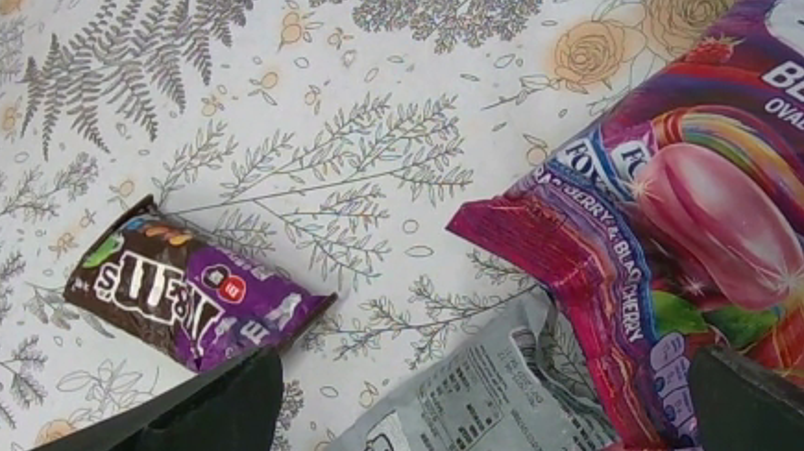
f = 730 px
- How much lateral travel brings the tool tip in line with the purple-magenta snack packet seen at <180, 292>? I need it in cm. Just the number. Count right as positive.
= -12.0
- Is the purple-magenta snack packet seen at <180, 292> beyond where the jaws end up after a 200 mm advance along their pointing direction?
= nope
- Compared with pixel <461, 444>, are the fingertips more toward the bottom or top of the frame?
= top
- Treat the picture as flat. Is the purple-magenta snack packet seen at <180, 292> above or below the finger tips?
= above
